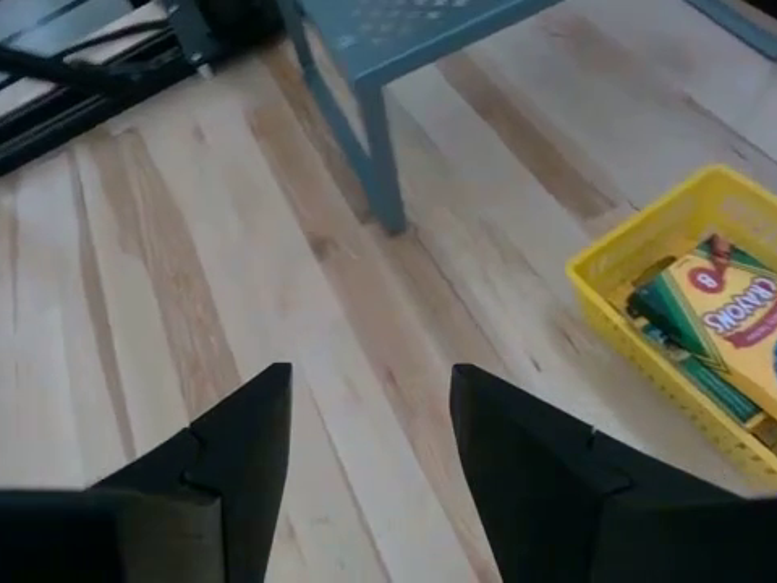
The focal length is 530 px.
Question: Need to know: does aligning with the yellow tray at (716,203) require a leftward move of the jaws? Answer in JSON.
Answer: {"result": false}

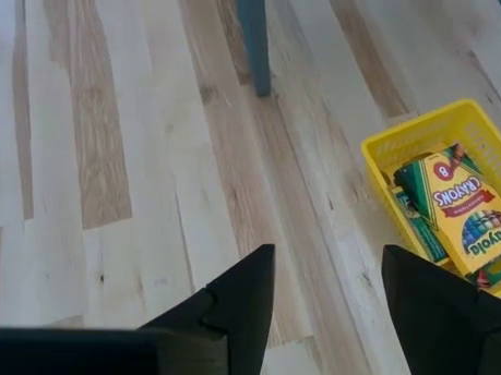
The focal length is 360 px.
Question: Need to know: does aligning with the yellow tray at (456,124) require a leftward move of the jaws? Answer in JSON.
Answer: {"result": false}

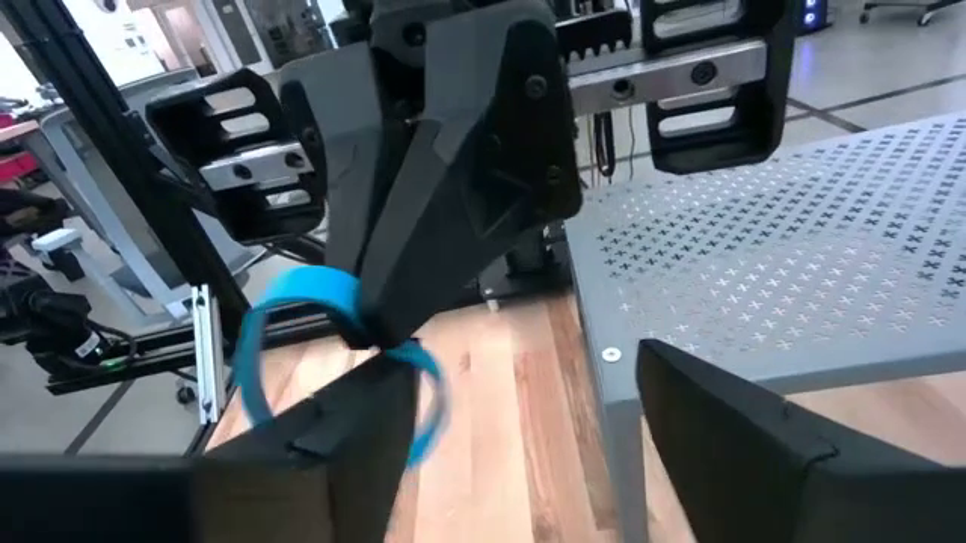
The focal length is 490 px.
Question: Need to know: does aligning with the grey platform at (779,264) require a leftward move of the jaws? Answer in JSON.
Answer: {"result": false}

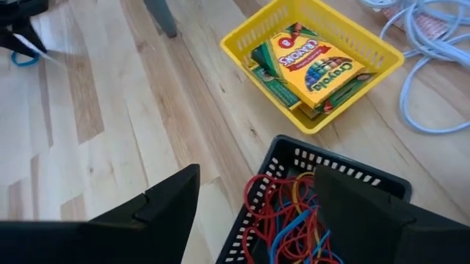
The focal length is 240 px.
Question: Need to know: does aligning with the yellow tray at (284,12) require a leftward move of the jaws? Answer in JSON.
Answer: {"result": false}

